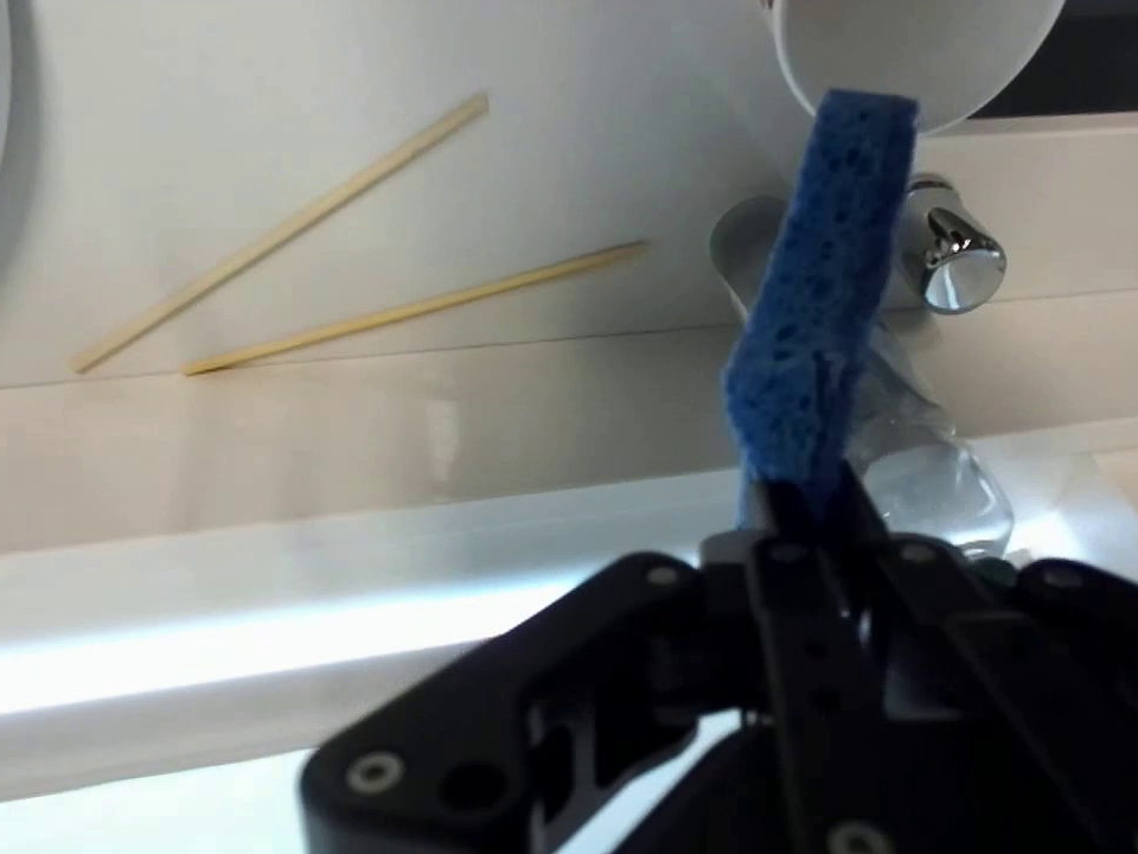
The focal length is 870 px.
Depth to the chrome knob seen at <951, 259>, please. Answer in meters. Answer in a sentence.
The chrome knob seen at <951, 259> appears at a camera distance of 0.383 m.
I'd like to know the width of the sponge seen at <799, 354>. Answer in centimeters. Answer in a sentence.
The estimated width of the sponge seen at <799, 354> is 2.2 cm.
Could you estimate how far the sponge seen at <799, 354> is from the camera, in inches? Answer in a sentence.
The depth of the sponge seen at <799, 354> is 6.1 in.
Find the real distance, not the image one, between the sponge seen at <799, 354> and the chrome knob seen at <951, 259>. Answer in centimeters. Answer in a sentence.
The distance from the sponge seen at <799, 354> to the chrome knob seen at <951, 259> is 26.0 cm.
